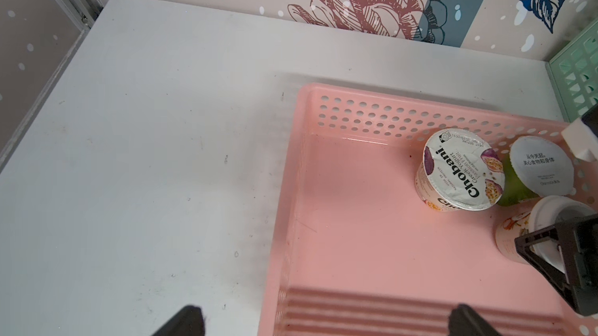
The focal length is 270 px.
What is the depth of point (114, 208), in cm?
29.7
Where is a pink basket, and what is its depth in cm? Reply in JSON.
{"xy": [375, 265], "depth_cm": 30.0}
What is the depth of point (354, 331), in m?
0.272
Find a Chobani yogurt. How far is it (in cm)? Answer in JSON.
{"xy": [459, 175], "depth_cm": 29.5}
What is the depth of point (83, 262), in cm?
27.3
